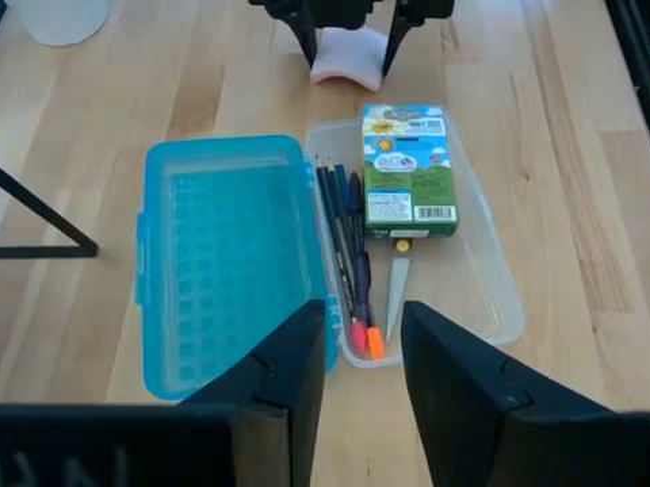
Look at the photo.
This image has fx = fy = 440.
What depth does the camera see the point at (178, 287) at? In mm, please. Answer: 351
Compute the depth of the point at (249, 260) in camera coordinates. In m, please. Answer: 0.369
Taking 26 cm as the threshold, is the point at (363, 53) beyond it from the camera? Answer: Yes
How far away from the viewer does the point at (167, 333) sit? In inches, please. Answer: 13.0
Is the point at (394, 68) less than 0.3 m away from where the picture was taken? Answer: No
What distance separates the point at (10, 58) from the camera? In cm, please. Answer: 50.2
